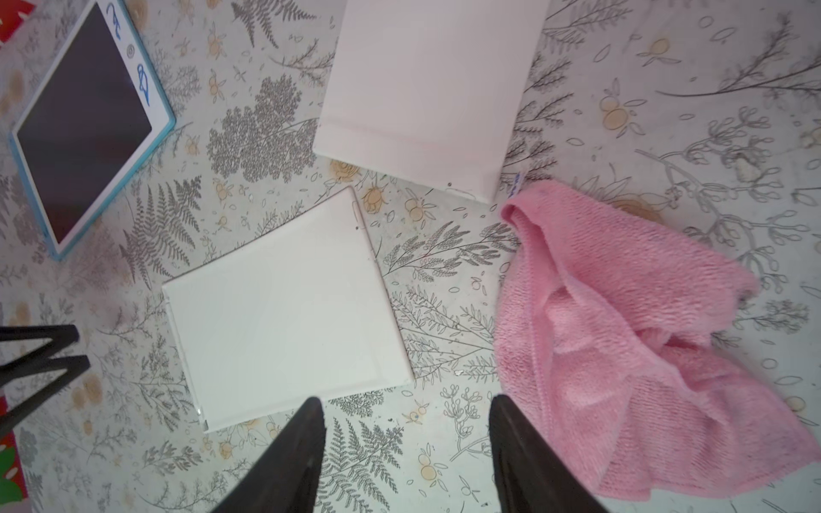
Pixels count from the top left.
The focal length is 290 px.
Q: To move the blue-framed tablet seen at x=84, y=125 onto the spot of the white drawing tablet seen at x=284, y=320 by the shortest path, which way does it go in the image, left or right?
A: Right
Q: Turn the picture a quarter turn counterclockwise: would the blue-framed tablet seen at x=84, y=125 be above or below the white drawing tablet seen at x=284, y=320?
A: Below
